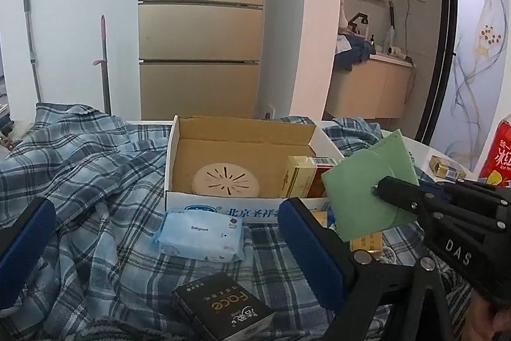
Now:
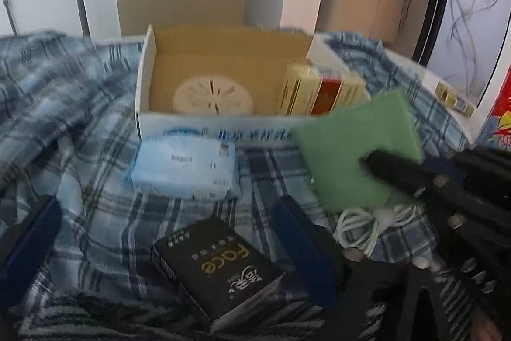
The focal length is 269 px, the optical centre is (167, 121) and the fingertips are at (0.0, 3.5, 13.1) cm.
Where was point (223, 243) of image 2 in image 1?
[229, 290]
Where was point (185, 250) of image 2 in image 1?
[200, 294]
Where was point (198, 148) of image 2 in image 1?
[213, 221]
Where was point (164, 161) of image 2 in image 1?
[185, 230]
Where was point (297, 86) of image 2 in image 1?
[295, 173]
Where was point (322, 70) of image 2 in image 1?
[319, 158]
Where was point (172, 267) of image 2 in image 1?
[189, 305]
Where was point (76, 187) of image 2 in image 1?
[113, 243]
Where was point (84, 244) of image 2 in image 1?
[118, 287]
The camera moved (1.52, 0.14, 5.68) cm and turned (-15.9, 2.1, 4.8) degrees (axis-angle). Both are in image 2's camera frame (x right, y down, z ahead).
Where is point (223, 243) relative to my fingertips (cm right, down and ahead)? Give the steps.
Same point in image 1: (229, 290)
Lens distortion: too large to triangulate
Depth by eye ≈ 13.9 cm
Right of the camera ≈ 3.2 cm
Down from the camera ≈ 6.9 cm
From the fingertips = (right, down, depth) - fingertips = (3.2, 6.9, 13.9) - (0.0, 3.5, 13.1) = (3.2, 3.4, 0.8) cm
Between the fingers? no
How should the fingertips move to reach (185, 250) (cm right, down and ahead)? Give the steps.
Same point in image 1: (200, 294)
Lens distortion: too large to triangulate
Depth by eye ≈ 13.7 cm
Right of the camera ≈ 1.0 cm
Down from the camera ≈ 7.2 cm
From the fingertips = (right, down, depth) - fingertips = (1.0, 7.2, 13.7) - (0.0, 3.5, 13.1) = (1.0, 3.7, 0.6) cm
Between the fingers? no
